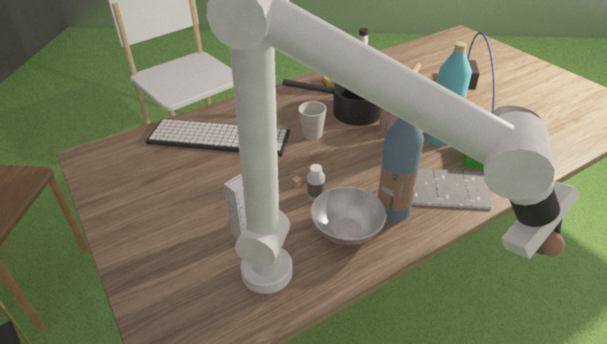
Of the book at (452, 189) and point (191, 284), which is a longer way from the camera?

book at (452, 189)

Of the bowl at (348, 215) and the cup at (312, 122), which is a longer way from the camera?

cup

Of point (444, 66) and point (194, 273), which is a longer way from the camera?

point (444, 66)

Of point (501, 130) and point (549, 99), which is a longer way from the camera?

point (549, 99)

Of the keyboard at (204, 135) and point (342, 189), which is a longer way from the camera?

keyboard at (204, 135)

